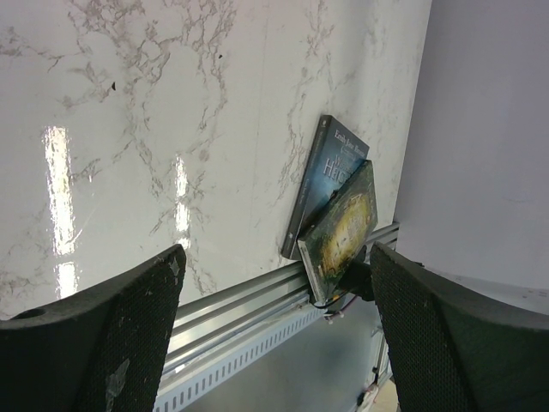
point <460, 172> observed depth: 76.9 centimeters
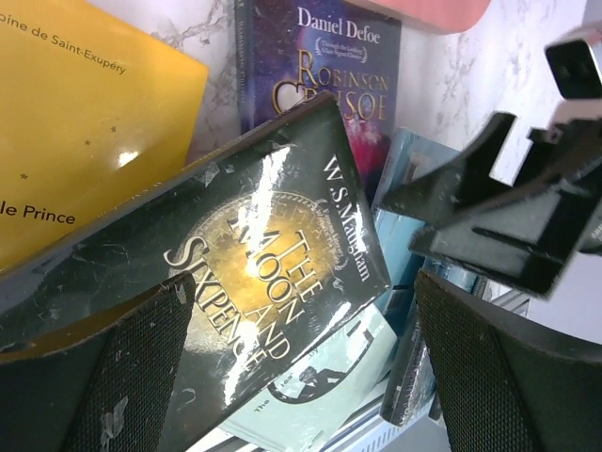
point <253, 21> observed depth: 21.9 centimeters
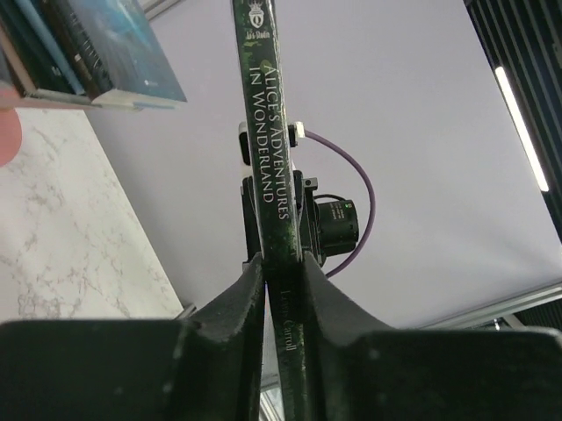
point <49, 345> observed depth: 3.4 centimeters
